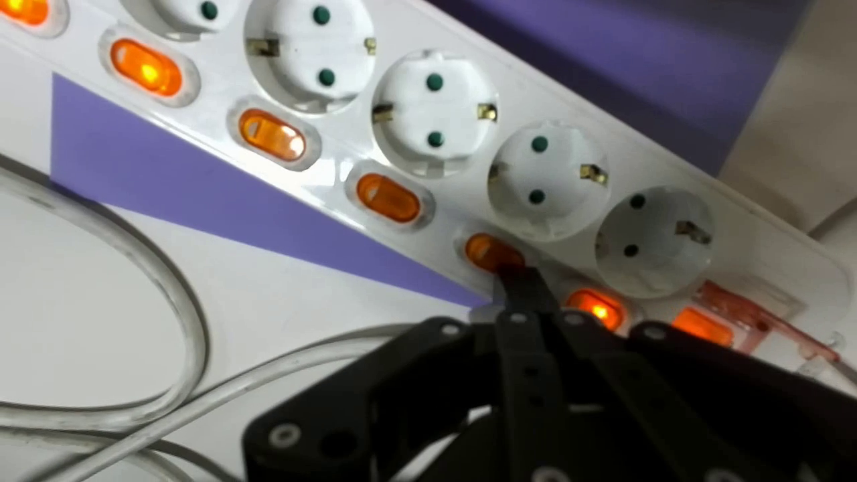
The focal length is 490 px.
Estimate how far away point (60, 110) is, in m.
0.192
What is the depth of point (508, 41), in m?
0.180
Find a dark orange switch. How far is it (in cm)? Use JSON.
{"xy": [487, 250], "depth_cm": 16.8}
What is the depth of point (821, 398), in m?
0.098
